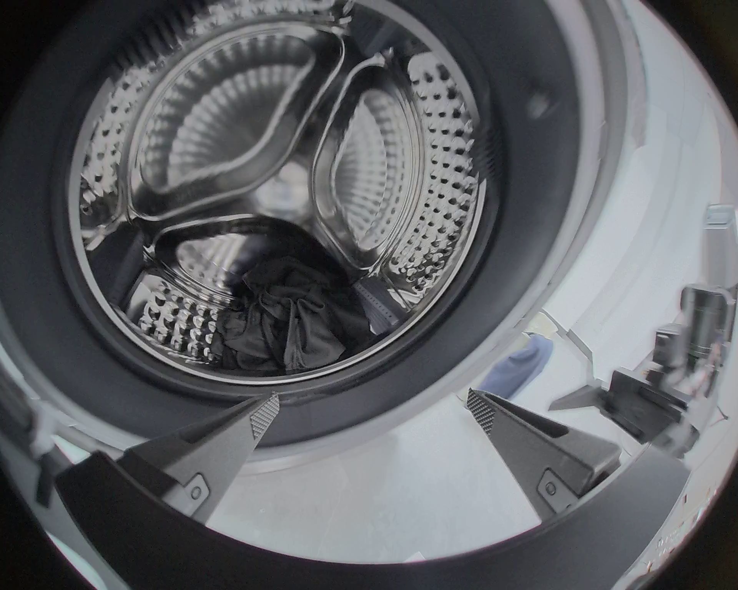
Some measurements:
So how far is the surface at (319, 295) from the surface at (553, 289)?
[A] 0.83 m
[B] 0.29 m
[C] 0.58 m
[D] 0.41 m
B
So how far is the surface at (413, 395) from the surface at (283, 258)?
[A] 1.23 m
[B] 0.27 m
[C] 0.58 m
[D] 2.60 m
B
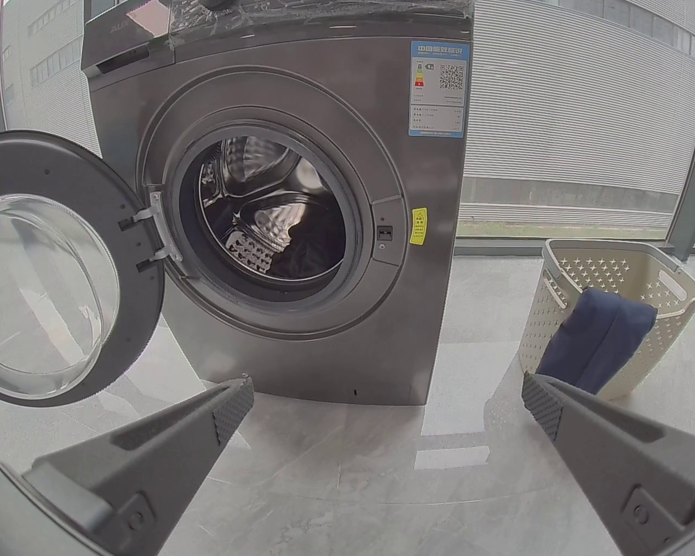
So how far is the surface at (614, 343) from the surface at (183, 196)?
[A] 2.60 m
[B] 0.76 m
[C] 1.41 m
B
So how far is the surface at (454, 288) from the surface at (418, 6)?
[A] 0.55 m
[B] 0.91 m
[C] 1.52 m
B
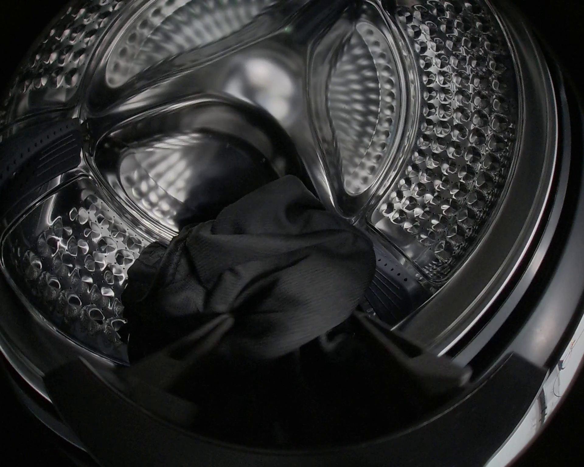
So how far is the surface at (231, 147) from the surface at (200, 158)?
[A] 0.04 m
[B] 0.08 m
A
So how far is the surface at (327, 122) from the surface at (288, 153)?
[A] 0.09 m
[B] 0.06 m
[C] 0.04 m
B
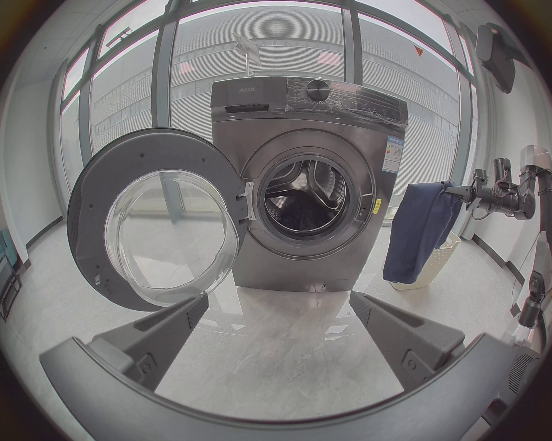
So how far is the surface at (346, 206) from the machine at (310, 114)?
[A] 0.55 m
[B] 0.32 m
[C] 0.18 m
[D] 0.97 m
B
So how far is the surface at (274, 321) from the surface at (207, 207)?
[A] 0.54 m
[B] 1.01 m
A
